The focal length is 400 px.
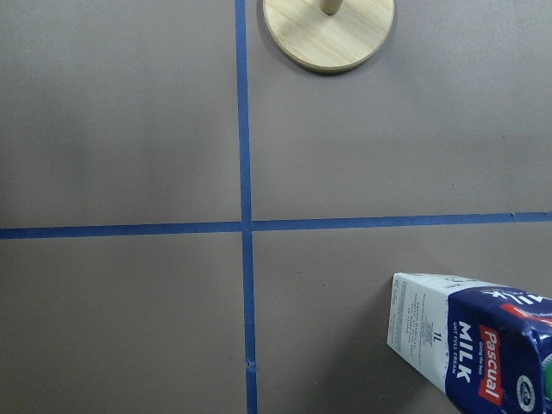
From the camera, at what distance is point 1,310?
374mm

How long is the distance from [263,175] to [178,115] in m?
0.10

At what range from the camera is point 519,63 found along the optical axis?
40.1 centimetres

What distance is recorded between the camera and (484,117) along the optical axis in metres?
0.40

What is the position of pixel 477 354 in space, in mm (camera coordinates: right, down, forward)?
(129, 94, 258)

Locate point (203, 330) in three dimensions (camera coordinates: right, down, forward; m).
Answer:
(-0.069, 0.116, 0.384)

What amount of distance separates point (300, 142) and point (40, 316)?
0.971 feet

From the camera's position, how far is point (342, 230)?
0.39 metres

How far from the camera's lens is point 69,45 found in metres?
0.38

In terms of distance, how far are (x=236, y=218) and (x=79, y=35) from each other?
0.749 ft

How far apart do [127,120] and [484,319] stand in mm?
338

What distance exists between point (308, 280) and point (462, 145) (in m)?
0.20

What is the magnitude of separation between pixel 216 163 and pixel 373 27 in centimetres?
20.0

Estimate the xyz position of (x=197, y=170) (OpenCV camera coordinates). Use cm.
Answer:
(-7.5, -3.7, 38.4)

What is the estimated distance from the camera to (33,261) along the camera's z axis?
37.6 cm

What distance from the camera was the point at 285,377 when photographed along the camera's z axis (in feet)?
1.27

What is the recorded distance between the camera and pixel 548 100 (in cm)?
40.3

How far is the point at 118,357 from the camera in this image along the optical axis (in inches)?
14.92
